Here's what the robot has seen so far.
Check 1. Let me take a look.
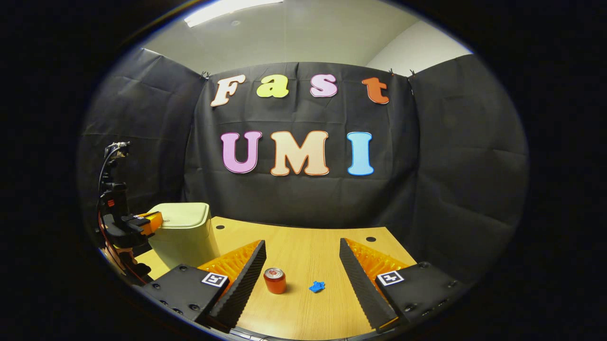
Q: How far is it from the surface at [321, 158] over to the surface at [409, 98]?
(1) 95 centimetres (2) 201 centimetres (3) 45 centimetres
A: 1
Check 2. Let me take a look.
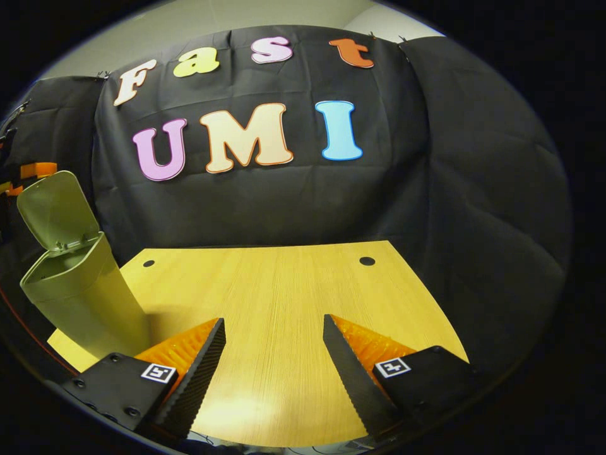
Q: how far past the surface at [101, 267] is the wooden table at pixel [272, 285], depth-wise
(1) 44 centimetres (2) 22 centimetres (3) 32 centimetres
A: 3
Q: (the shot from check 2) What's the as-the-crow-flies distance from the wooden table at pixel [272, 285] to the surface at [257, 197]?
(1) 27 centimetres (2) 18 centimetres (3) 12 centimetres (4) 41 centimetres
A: 4
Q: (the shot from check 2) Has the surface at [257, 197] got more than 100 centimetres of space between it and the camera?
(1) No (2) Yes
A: 1
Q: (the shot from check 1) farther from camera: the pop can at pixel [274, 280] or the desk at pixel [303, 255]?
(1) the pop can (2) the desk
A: 2
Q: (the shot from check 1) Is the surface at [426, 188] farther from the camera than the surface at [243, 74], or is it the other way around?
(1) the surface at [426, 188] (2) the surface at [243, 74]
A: 2
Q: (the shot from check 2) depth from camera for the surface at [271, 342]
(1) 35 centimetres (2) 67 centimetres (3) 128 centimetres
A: 1
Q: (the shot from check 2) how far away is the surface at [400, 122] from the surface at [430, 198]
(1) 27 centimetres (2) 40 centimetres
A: 2
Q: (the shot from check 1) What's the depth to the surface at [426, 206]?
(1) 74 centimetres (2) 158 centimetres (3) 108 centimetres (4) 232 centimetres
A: 1
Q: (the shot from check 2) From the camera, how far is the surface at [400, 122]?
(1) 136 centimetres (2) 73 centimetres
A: 2
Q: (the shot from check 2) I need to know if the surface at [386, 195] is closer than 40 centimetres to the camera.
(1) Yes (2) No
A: 2
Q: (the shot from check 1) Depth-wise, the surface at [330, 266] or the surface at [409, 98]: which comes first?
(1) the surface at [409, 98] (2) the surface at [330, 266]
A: 2
